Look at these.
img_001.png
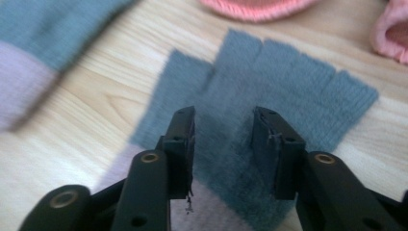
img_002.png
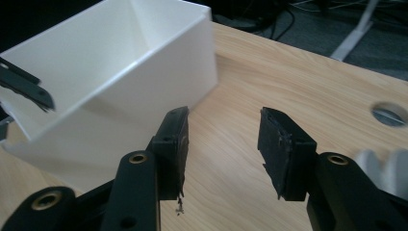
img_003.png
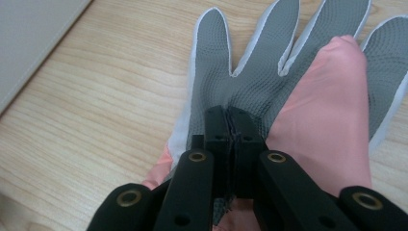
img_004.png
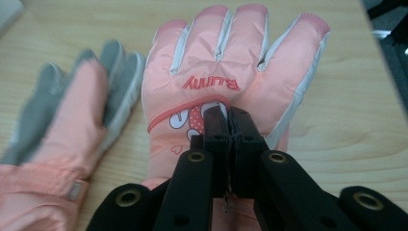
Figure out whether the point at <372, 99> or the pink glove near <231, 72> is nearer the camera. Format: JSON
{"estimate": "pink glove near <231, 72>"}

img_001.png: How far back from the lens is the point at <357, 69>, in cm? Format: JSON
{"estimate_cm": 13.1}

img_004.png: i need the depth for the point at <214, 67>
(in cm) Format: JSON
{"estimate_cm": 13.1}

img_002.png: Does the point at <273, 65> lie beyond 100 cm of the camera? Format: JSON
{"estimate": false}

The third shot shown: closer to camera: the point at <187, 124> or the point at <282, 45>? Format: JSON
{"estimate": "point at <187, 124>"}

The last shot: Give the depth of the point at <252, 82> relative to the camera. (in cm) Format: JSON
{"estimate_cm": 12.8}

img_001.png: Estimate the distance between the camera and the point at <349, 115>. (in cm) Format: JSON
{"estimate_cm": 11.5}

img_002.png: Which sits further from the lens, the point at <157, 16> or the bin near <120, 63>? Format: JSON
{"estimate": "bin near <120, 63>"}

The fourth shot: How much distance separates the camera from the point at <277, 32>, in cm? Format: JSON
{"estimate_cm": 27.9}

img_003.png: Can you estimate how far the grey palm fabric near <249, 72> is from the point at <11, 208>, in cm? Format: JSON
{"estimate_cm": 17.5}

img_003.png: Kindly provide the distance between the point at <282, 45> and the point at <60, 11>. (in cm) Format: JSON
{"estimate_cm": 18.6}

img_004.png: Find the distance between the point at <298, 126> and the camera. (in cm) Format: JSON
{"estimate_cm": 21.0}

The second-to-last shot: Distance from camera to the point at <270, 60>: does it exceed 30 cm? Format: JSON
{"estimate": false}

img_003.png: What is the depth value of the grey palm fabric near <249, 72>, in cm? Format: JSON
{"estimate_cm": 12.9}

